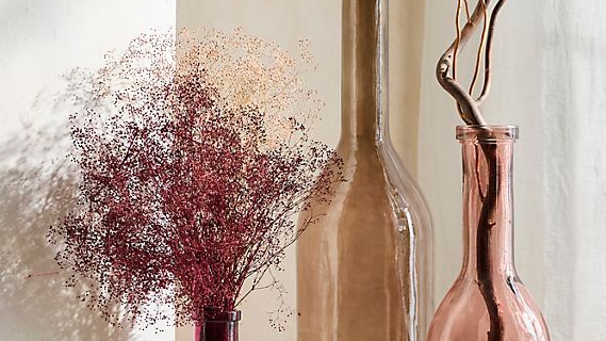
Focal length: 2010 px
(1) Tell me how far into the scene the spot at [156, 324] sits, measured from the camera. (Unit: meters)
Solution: Around 2.79m
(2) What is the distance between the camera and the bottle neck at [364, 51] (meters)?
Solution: Around 2.97m
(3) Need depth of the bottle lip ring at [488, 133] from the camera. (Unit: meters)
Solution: Around 2.80m
